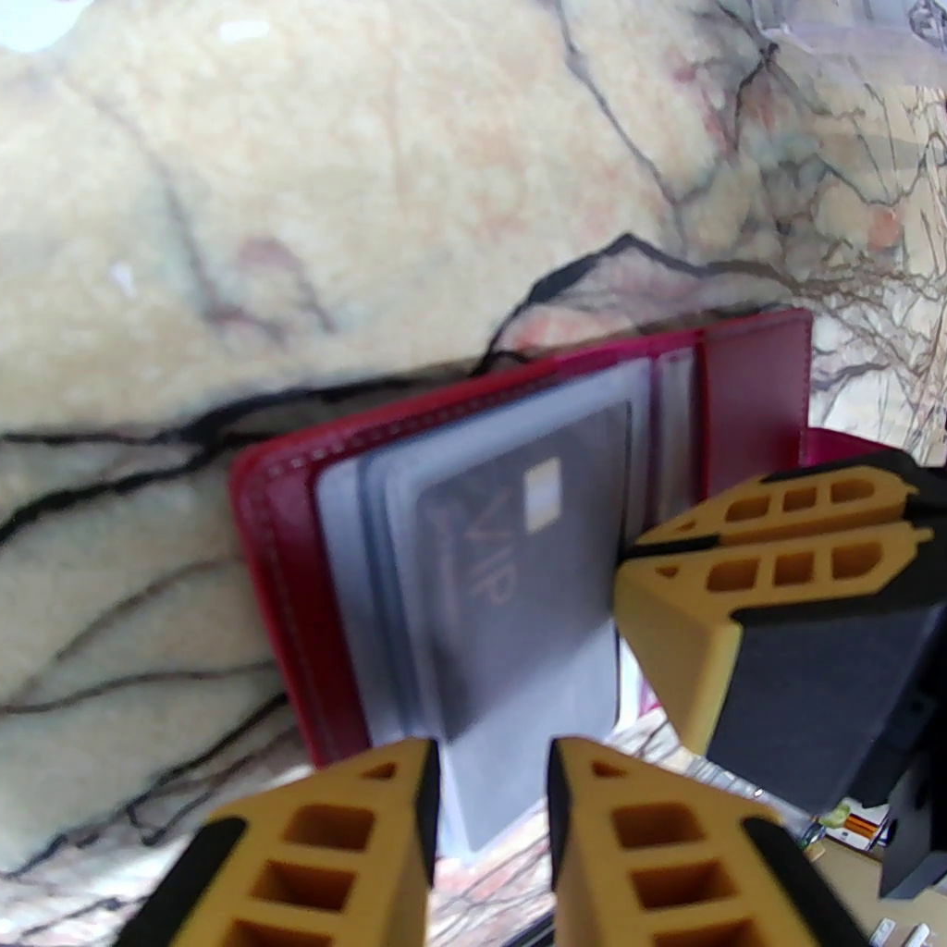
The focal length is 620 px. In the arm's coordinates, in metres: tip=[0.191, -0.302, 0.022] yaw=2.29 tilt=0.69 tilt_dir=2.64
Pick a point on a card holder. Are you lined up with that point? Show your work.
Card holder: pixel (732, 379)
Where the gripper would land if lowered straight down: (442, 723)
Gap right in the image: about 0.086 m
Gap up in the image: about 0.051 m
Image right, in the arm's axes = (cos(yaw), sin(yaw)) = (cos(2.29), sin(2.29)) = (-0.659, 0.752)
Image up, in the arm's axes = (-sin(yaw), cos(yaw)) = (-0.752, -0.659)
Move = gap right * image right + gap up * image up = 0.086 * (-0.659, 0.752) + 0.051 * (-0.752, -0.659) = (-0.095, 0.031) m
New position = tip + move = (0.191, -0.302) + (-0.095, 0.031) = (0.096, -0.271) m
Length of the move = sqrt((-0.095)^2 + 0.031^2) = 0.100 m
Lined up (within 0.02 m)? 0.100 >= 0.02, so no
